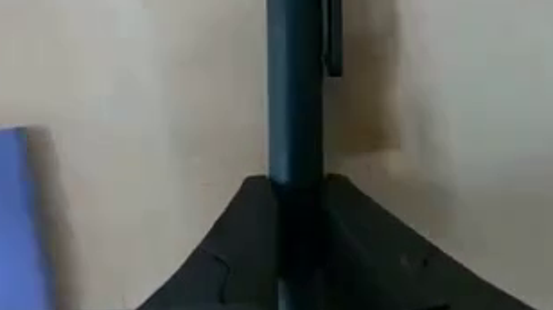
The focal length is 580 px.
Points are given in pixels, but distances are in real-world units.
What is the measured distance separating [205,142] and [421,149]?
41 millimetres

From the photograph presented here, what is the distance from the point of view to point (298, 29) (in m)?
0.099

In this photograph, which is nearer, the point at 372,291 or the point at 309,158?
the point at 372,291

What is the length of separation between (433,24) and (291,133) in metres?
0.034

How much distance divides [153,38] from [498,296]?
77 mm

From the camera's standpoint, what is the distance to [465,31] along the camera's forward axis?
0.350ft

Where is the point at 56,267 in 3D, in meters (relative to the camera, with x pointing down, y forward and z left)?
(0.023, 0.117, 0.044)

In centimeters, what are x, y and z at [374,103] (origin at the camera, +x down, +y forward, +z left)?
(-1.0, 10.9, -1.8)

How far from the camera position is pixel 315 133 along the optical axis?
0.330ft

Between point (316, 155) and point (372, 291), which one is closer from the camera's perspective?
point (372, 291)

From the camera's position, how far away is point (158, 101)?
0.112 meters

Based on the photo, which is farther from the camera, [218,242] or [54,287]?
[54,287]

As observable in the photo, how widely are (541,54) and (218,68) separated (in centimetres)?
6.0

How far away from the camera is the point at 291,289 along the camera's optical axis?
67 mm

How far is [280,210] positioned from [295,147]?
14 millimetres

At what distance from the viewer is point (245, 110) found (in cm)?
11.1

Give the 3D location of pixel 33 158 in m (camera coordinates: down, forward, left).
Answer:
(0.001, 0.116, 0.049)

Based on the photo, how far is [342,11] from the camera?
0.104 m

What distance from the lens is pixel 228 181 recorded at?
11.3 cm

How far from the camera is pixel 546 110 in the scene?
10.7 cm
